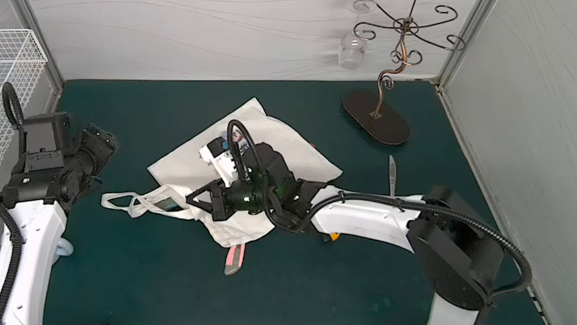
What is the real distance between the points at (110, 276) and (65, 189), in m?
0.408
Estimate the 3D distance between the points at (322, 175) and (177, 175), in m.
0.364
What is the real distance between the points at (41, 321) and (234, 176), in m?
0.406
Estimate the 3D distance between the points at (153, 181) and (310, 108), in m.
0.489
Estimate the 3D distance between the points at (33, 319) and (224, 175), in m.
0.395
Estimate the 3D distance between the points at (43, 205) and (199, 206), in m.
0.339
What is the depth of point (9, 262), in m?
0.448
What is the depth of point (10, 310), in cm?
41.9
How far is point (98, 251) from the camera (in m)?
0.885
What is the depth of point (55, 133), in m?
0.599
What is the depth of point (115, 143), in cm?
73.9
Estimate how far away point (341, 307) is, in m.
0.829
